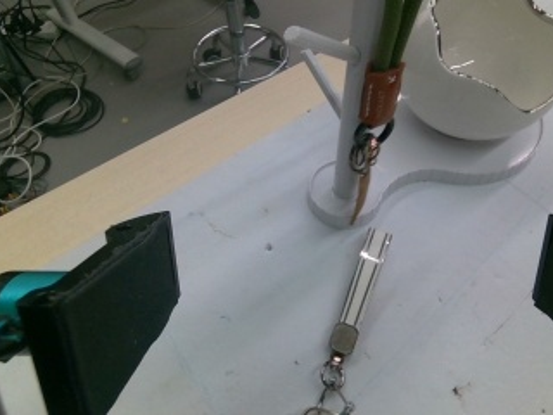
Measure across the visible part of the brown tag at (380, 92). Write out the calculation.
Real size ≈ 3.0 cm
Edges: (374, 126), (385, 71)
Apparent size = √((385 − 374)² + (126 − 71)²) = 56 px
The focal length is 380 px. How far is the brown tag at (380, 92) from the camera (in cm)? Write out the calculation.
Depth = focal length × real size / apparent size = 380 × 3.0 / 56 = 20.4 cm
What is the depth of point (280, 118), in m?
0.384
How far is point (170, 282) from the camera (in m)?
0.089
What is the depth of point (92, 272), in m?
0.062
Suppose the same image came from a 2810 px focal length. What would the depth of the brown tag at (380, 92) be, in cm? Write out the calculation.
Depth = focal length × real size / apparent size = 2810 × 3.0 / 56 = 150.5 cm
